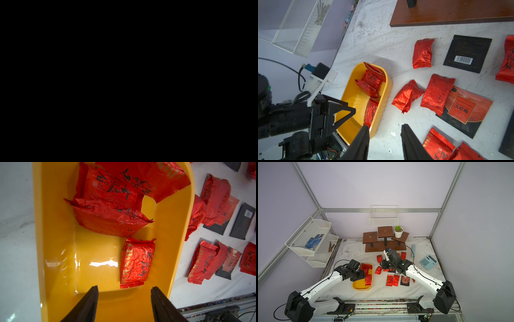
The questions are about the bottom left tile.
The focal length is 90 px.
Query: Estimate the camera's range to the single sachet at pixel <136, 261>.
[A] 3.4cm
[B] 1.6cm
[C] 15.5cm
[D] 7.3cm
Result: C
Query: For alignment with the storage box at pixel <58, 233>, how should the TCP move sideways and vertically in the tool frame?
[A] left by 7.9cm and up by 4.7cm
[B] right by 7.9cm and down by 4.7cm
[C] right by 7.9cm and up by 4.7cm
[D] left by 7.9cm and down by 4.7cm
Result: A
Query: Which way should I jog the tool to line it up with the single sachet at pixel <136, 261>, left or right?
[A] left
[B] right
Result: B
